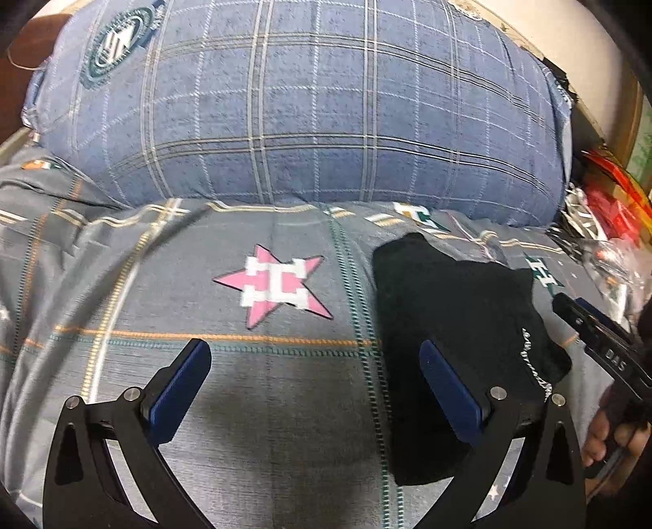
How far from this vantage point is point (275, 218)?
0.304 meters

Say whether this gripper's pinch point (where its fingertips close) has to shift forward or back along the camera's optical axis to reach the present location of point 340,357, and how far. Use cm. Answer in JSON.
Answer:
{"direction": "forward", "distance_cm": 4.7}

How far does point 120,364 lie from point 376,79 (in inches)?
17.20

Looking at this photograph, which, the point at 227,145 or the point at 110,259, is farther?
the point at 227,145

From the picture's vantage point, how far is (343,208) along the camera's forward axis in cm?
33.8

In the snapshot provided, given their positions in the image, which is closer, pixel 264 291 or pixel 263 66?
pixel 264 291

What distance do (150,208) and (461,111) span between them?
0.500 m

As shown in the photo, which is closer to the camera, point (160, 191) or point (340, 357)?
point (340, 357)

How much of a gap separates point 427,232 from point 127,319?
1.171 feet

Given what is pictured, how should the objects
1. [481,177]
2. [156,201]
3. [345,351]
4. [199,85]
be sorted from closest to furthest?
1. [345,351]
2. [199,85]
3. [156,201]
4. [481,177]

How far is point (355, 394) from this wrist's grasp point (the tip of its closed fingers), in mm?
68

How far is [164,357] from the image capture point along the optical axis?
15.9 cm

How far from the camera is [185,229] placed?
0.880 ft

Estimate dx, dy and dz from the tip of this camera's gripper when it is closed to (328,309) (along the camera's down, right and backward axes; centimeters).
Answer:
(0.1, 1.2, -7.6)

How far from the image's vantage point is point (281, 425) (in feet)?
0.451

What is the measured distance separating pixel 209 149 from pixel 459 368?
34.4 centimetres

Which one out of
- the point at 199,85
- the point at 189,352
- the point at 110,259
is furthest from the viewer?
the point at 199,85

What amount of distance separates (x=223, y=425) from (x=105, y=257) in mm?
223

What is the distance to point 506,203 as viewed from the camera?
40.0 cm

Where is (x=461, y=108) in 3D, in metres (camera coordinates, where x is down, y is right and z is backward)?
(-0.263, 0.243, -0.300)

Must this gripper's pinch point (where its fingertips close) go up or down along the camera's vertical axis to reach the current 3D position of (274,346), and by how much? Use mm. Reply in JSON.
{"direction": "down", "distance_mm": 24}

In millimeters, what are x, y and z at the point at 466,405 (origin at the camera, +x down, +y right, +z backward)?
(45, 50, -62)

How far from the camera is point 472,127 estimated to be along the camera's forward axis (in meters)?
0.316

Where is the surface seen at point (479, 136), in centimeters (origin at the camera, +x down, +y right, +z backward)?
(-22.8, 28.7, -32.4)

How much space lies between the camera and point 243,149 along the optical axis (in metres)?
0.296

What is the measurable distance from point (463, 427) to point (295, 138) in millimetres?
337

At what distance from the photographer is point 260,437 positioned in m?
0.130
